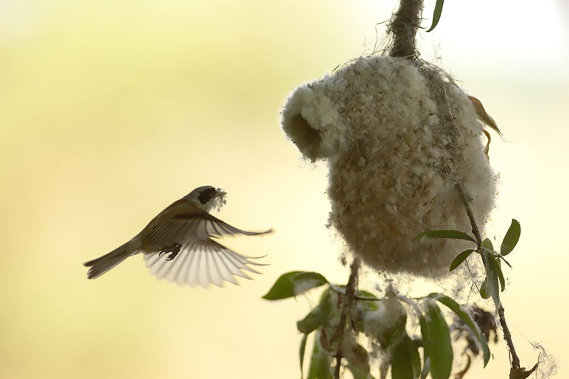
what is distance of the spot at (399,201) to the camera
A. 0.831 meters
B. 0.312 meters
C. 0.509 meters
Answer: C
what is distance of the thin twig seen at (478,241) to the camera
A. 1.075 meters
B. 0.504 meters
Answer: B
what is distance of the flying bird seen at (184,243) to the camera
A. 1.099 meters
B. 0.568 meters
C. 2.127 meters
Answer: B
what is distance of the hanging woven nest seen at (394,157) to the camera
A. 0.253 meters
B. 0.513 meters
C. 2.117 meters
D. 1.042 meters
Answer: B
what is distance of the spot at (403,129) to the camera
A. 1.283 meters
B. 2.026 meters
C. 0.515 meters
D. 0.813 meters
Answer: C
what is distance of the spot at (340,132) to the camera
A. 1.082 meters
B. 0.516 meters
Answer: B
